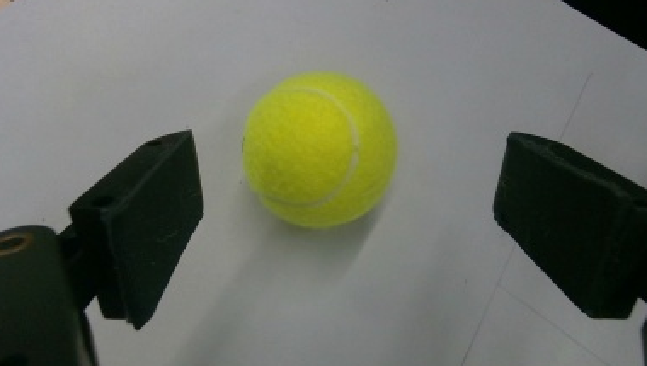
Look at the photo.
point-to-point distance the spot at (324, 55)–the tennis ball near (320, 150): 119 mm
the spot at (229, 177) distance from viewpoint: 184 mm
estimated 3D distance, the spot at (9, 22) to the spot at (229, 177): 148 mm
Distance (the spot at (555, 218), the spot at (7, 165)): 214 mm
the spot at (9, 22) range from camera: 198 mm
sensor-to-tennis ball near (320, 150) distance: 132 mm
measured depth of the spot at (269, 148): 136 mm
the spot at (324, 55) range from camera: 229 mm
